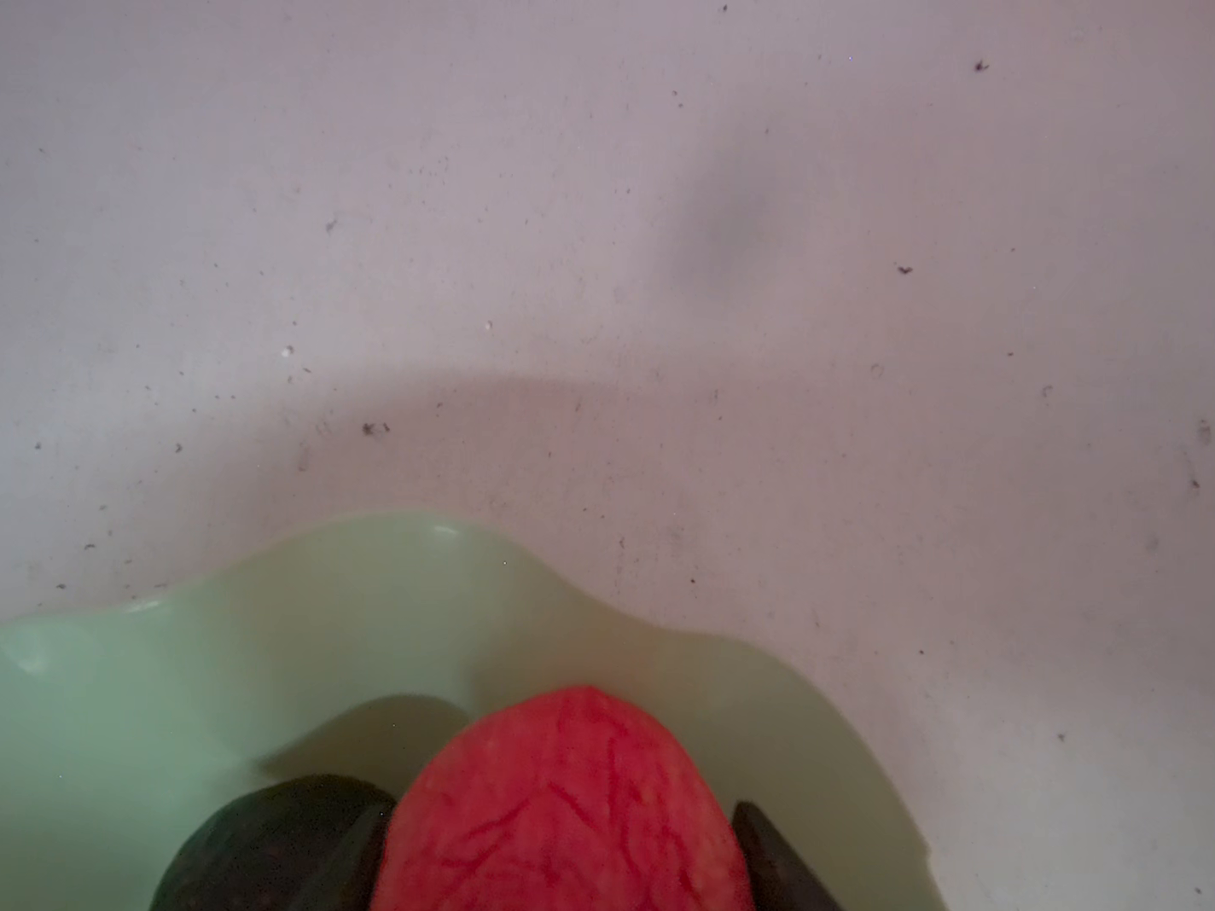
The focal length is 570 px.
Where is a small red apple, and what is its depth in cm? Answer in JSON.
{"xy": [564, 904], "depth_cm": 7.0}
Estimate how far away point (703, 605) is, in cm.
15.6
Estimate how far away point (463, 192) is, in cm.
16.5
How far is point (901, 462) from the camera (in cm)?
16.4
